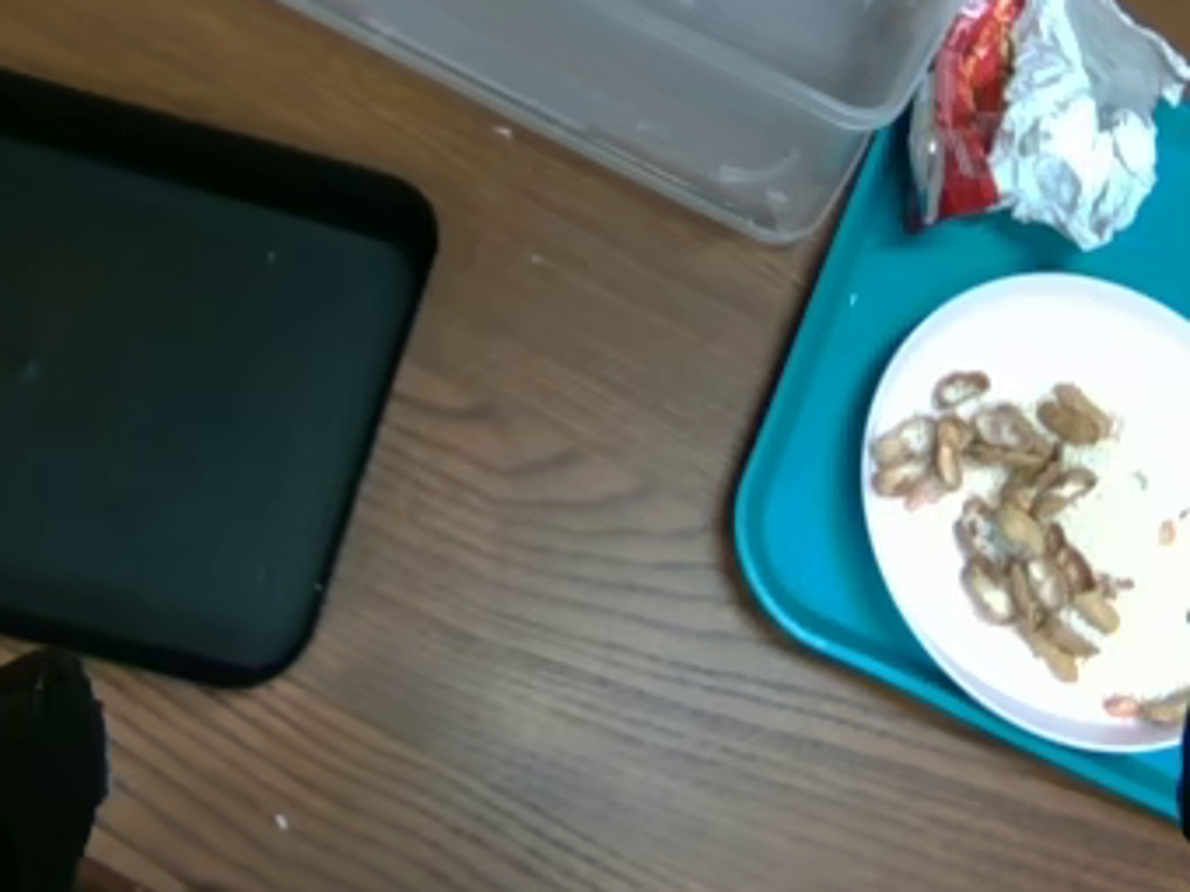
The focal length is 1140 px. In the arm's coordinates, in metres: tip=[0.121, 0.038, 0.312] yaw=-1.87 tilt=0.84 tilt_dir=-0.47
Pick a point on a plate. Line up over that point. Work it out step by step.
Plate: at (1051, 327)
Where the gripper would land: (460, 743)
Gap right in the picture ≈ 0.231 m
Gap up in the picture ≈ 0.165 m
Picture right, in the arm's axes = (cos(yaw), sin(yaw)) = (cos(-1.87), sin(-1.87)) = (-0.295, -0.956)
Picture up, in the arm's axes = (-sin(yaw), cos(yaw)) = (0.956, -0.295)
Move = gap right * picture right + gap up * picture up = 0.231 * (-0.295, -0.956) + 0.165 * (0.956, -0.295) = (0.090, -0.270) m
Target = tip + move = (0.121, 0.038) + (0.090, -0.270) = (0.211, -0.232) m
Length of the move = sqrt(0.090^2 + (-0.270)^2) = 0.285 m
Lined up before moving (within 0.02 m)? 0.285 >= 0.02, so no
